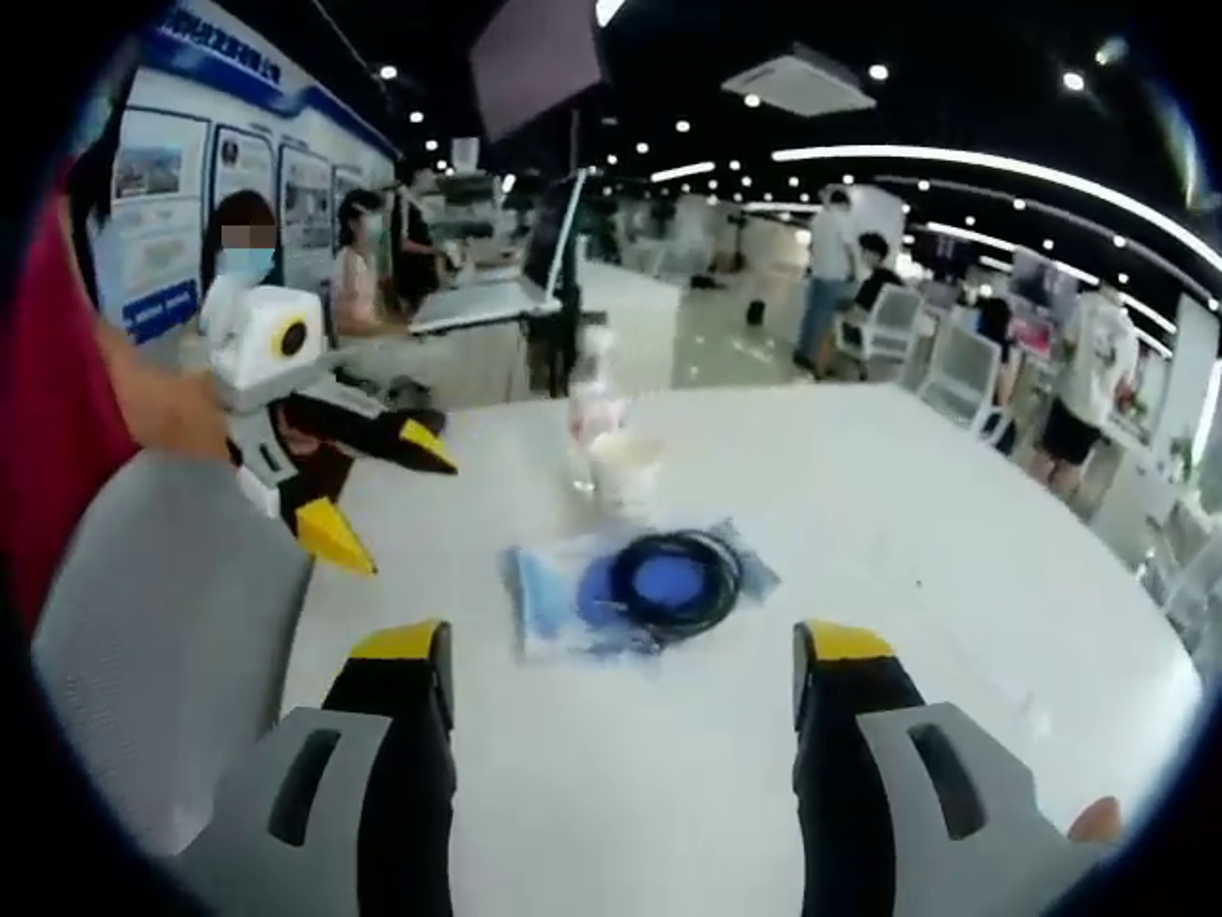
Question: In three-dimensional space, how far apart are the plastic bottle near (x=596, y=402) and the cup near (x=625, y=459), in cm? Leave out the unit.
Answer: 6.6

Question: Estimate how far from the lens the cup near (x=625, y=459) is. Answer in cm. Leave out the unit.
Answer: 37.4

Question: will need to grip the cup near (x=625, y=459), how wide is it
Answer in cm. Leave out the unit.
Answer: 5.7

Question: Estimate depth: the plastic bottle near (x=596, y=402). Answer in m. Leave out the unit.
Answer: 0.395

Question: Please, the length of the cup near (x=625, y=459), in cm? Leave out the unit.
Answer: 8.3

